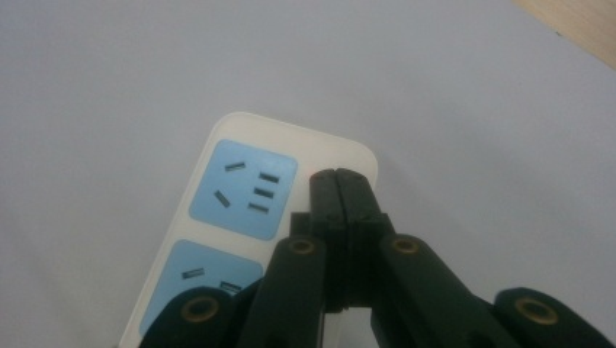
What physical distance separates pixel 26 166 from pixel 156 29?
9.9 centimetres

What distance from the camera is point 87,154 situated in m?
0.158

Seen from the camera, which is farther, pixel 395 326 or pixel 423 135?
pixel 423 135

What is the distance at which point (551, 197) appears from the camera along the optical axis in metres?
0.157

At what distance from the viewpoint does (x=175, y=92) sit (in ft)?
0.559

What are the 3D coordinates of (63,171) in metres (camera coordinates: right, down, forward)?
(-0.120, -0.001, 0.154)

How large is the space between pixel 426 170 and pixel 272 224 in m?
0.086

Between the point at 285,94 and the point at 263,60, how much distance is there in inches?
1.02

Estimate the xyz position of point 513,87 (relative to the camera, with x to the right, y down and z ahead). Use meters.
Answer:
(0.116, -0.049, 0.177)

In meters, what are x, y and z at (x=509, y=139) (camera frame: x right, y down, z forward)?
(0.107, -0.018, 0.166)

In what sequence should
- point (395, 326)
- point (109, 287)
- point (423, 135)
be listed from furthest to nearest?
point (423, 135) → point (109, 287) → point (395, 326)

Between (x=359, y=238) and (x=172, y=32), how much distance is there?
0.557 feet

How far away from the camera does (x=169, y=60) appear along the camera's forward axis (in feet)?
0.579

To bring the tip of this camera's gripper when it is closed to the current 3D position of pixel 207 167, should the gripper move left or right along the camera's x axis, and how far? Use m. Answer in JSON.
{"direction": "left", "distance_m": 0.049}

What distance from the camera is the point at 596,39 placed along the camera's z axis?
0.190 metres

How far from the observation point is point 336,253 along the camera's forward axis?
0.260ft

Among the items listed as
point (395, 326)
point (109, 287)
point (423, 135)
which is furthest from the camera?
point (423, 135)

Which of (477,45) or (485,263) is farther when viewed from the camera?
(477,45)

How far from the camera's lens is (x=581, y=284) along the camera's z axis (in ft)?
0.473

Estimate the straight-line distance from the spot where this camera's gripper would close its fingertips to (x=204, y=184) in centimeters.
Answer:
5.1

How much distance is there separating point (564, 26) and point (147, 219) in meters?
0.263

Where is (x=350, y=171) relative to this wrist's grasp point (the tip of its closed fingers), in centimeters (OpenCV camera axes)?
(0.8, -0.7, 1.0)

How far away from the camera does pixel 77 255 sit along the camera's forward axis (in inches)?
5.59

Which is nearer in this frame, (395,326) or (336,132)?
(395,326)

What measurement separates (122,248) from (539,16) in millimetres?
269

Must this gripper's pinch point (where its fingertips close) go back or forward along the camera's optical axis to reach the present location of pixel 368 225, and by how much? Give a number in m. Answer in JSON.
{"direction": "back", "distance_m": 0.034}

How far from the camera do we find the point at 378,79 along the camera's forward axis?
17.6 cm
